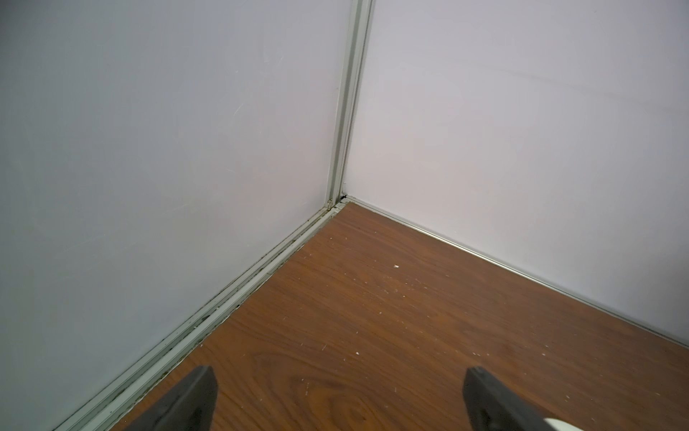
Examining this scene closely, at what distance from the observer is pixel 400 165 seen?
517 millimetres

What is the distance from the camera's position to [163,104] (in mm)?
213

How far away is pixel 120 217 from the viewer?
0.705 ft

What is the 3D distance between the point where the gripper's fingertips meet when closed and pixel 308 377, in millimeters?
204

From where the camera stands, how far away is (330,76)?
1.394 ft

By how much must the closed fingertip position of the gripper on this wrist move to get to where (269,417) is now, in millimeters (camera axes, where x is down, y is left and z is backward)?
(118, 74, -139)

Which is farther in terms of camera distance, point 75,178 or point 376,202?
point 376,202

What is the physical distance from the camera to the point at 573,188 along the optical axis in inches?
15.91

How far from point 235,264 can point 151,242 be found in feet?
0.443

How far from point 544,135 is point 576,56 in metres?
0.101

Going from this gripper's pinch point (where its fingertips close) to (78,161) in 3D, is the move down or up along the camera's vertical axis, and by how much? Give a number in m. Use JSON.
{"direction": "up", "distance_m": 0.100}

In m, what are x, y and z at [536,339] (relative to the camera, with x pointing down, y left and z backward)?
(0.149, -0.287, -0.360)

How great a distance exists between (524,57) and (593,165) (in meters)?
0.192

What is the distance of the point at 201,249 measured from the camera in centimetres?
31.0

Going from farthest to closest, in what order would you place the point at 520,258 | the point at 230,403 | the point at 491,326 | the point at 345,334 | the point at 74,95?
the point at 520,258, the point at 491,326, the point at 345,334, the point at 230,403, the point at 74,95

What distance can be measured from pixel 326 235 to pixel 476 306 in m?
0.279

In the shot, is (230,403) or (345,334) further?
(345,334)

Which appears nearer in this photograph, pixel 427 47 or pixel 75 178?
pixel 75 178

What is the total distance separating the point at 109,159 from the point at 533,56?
53.6cm

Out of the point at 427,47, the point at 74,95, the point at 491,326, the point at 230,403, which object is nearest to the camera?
the point at 74,95

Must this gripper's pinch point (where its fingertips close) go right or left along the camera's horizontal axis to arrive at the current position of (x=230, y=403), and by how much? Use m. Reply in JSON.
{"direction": "left", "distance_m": 0.112}

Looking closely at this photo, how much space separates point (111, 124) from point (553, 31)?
0.535 metres

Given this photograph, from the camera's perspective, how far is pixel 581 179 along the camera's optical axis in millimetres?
394

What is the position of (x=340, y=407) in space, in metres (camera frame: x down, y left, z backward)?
(0.171, 0.004, -0.252)

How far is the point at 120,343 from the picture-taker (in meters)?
0.253

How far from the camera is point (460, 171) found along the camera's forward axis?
471mm

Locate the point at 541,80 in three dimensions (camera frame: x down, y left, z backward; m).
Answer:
(-0.217, -0.301, -0.370)
